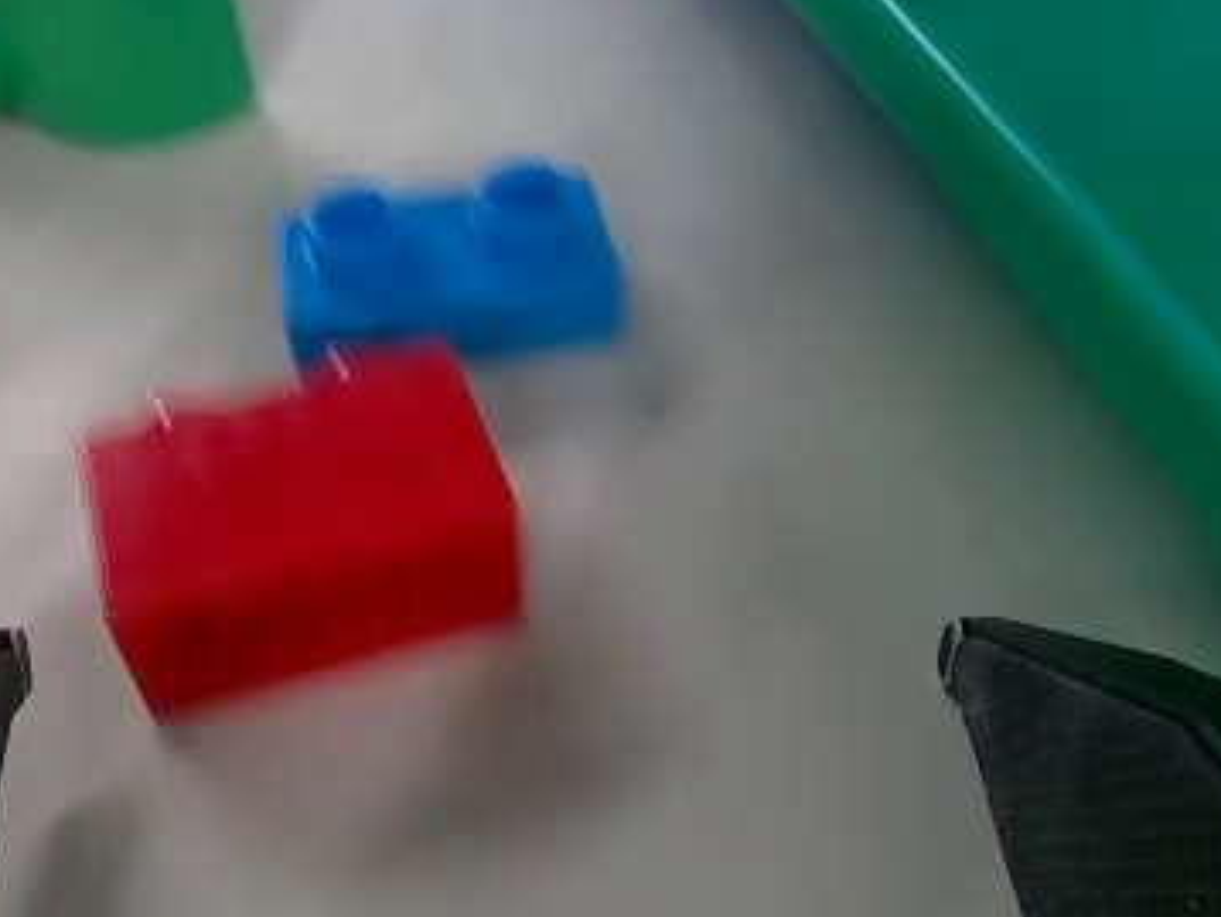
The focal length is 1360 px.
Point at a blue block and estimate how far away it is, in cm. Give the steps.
Position in the image: (503, 264)
Endpoints: (284, 289), (612, 245)
Apparent span = √((612 − 284)² + (289 − 245)²) = 331 px
True span ≈ 3.1 cm
Depth = focal length × true span / apparent span = 1360 × 3.1 / 331 = 12.7 cm
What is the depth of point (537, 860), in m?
0.103
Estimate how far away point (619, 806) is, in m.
0.105
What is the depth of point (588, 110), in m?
0.154
